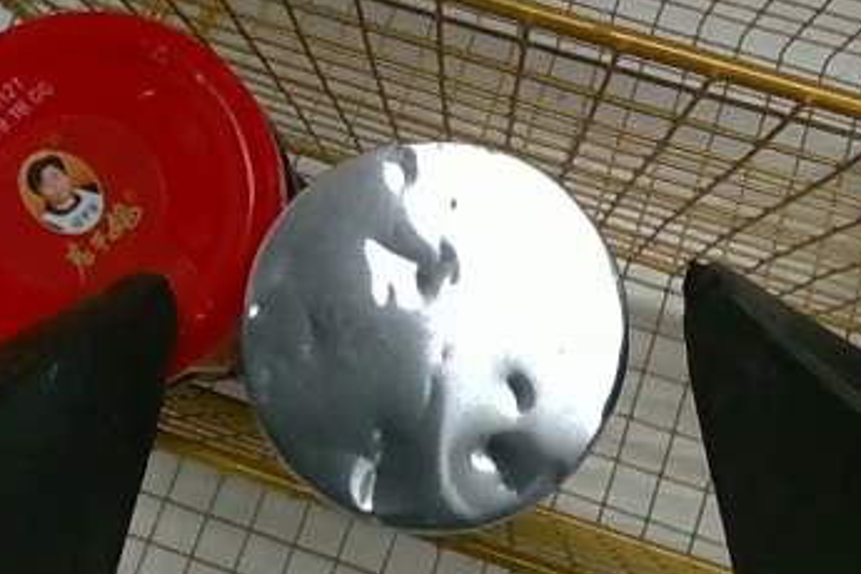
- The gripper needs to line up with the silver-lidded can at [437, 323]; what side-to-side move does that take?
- Right: 2 millimeters.
